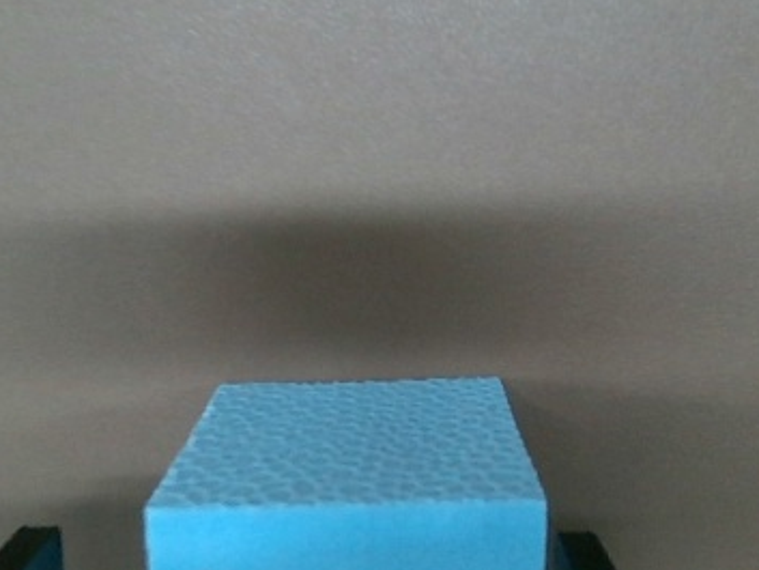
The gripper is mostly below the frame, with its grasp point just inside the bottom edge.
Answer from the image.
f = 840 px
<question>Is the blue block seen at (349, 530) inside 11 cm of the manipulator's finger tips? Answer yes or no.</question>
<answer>Yes.</answer>
